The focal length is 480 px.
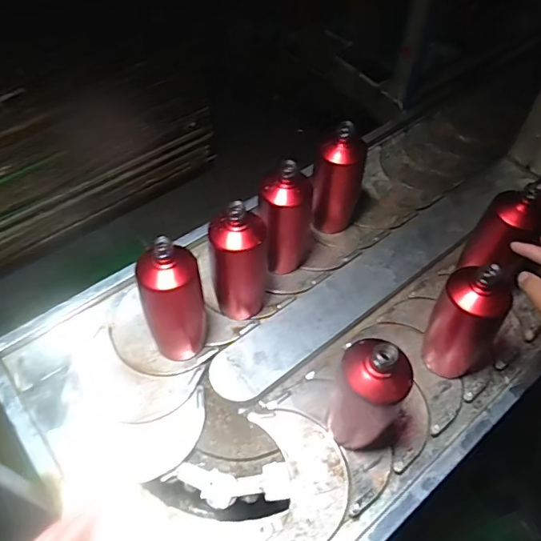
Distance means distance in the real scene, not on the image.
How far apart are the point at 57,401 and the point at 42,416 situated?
2.6cm

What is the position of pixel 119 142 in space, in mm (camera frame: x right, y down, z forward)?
(-497, -423, 1575)

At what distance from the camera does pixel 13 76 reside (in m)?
1.43

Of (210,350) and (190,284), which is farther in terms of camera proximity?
(210,350)

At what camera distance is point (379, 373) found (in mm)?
501

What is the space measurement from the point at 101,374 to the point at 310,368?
0.997 ft

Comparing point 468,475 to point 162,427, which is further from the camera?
point 468,475

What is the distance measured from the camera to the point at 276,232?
28.91 inches

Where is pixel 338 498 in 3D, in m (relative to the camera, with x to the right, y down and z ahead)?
(0.084, 0.284, 0.595)

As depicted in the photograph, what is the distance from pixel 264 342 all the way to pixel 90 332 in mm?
266

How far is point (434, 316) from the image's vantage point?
0.65 meters

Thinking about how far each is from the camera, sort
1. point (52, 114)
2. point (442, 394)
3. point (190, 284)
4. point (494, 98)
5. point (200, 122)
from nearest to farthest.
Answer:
point (190, 284) → point (442, 394) → point (494, 98) → point (52, 114) → point (200, 122)

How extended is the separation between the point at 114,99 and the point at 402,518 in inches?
55.98

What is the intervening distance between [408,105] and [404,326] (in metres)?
0.61

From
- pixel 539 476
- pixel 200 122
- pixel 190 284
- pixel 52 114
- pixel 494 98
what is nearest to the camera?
pixel 190 284

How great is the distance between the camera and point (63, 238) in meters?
1.59

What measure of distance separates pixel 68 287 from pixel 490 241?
1382mm

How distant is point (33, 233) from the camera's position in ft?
4.96

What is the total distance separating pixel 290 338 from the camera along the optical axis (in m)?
0.72

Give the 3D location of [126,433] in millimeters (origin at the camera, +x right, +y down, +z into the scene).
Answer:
(-192, 216, 635)

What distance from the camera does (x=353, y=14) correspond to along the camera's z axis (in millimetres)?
1183

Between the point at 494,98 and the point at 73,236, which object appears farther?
the point at 73,236

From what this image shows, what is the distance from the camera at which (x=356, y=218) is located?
34.05 inches
